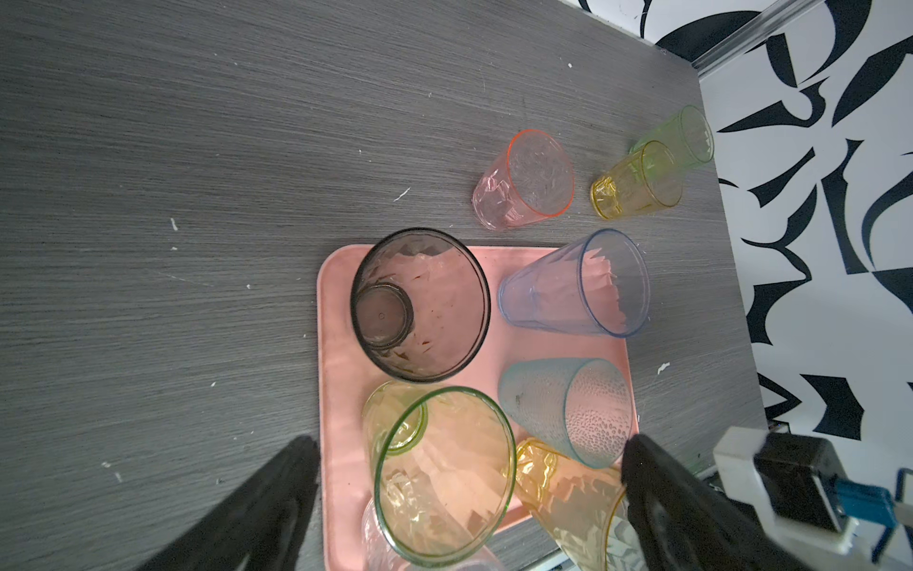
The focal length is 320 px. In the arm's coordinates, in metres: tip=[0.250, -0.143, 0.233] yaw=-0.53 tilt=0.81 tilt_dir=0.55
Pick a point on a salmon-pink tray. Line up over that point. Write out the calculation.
Salmon-pink tray: pixel (350, 375)
Spot straight below the gripper: (355, 388)
Gap right in the image ≈ -0.006 m
Gap up in the image ≈ 0.010 m
Image right, in the arm's axes = (cos(yaw), sin(yaw)) = (cos(-0.53), sin(-0.53)) = (0.863, -0.506)
Image up, in the arm's axes = (-sin(yaw), cos(yaw)) = (0.506, 0.863)
Move = gap right × image right + gap up × image up = -0.006 × (0.863, -0.506) + 0.010 × (0.506, 0.863) = (0.000, 0.012) m
New position = tip + move = (0.250, -0.143) + (0.000, 0.012) = (0.250, -0.131) m
Length of the move = √(0.000² + 0.012²) = 0.012 m
Lined up before the move (within 0.02 m)? 0.012 < 0.02, so yes
